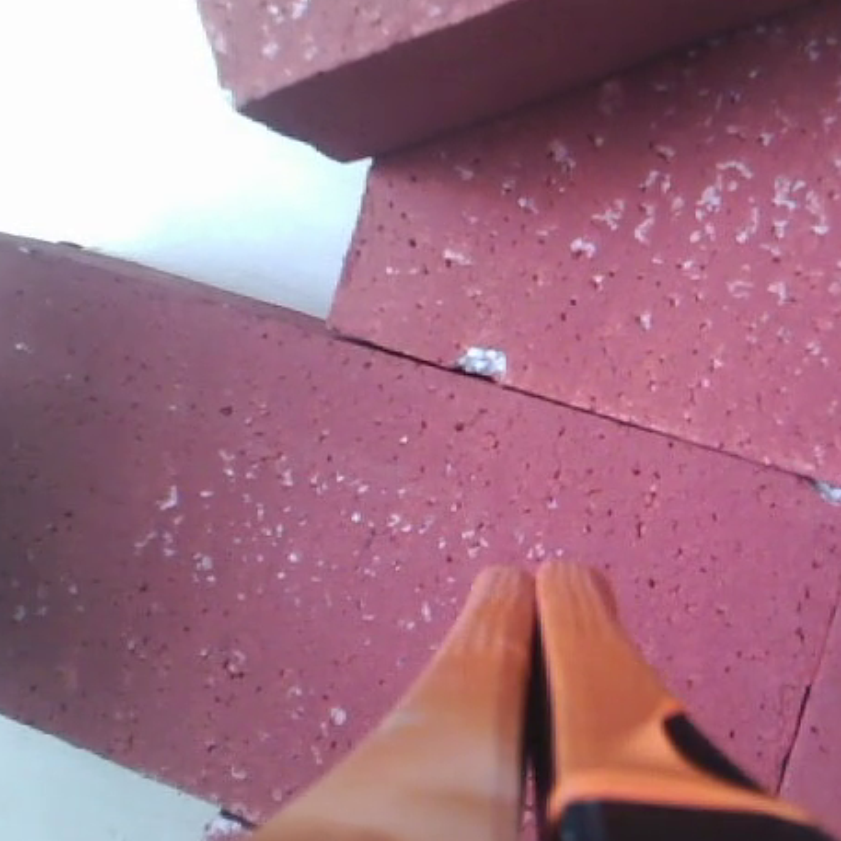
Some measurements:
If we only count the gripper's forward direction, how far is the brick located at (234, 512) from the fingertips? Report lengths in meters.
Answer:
approx. 0.094 meters
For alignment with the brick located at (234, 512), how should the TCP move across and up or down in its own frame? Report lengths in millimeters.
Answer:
left: 73 millimeters, down: 32 millimeters
